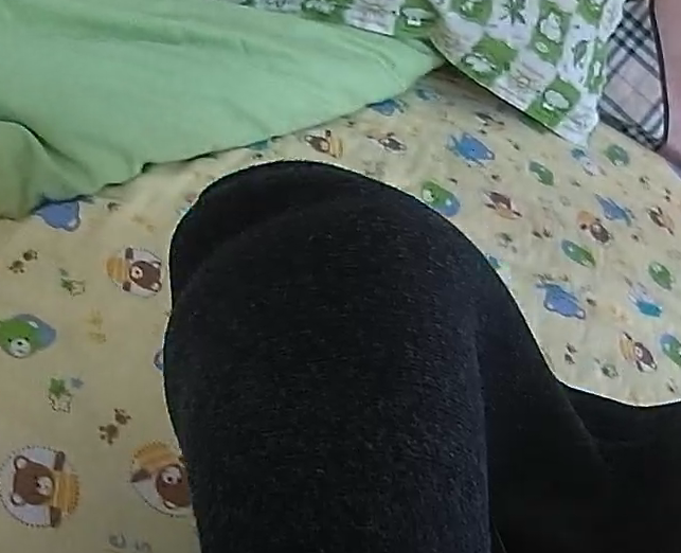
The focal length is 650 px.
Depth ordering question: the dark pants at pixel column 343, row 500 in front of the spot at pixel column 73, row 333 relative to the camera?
Yes.
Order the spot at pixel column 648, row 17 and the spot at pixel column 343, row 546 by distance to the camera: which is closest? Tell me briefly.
The spot at pixel column 343, row 546 is closer.
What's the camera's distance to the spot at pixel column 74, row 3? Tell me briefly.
Roughly 34.0 cm.
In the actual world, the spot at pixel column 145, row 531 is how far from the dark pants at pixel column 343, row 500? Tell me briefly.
About 15.3 cm apart.
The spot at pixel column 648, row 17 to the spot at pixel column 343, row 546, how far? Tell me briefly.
About 59.6 cm, straight-line.
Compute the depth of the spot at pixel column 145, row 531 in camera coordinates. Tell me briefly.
I'd estimate 20.7 cm.
